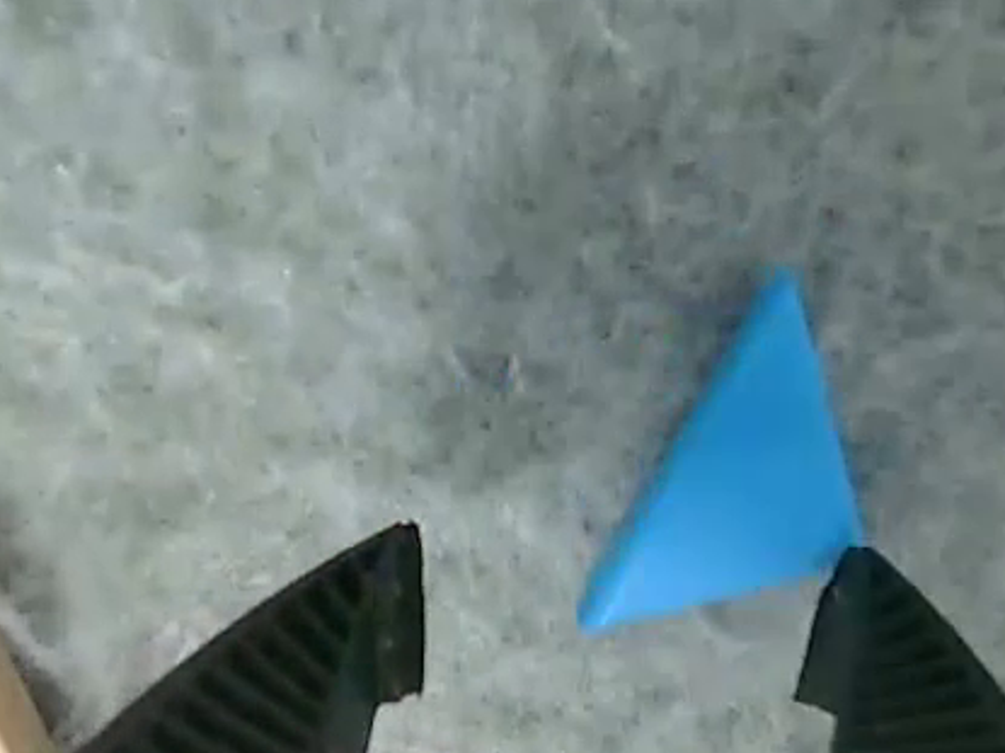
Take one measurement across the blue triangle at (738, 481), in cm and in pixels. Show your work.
Real size ≈ 2.3 cm
Endpoints: (671, 442), (848, 546)
Size in pixels = √((848 - 671)² + (546 - 442)²) = 205 px
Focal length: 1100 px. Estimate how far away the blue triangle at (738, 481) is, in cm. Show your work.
Distance = focal length · real size / size in pixels = 1100 · 2.3 / 205 = 12.3 cm
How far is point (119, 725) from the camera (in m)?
0.09
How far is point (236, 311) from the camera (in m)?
0.13
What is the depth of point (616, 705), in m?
0.14
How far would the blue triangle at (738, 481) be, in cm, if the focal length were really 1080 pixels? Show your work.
Distance = focal length · real size / size in pixels = 1080 · 2.3 / 205 = 12.1 cm
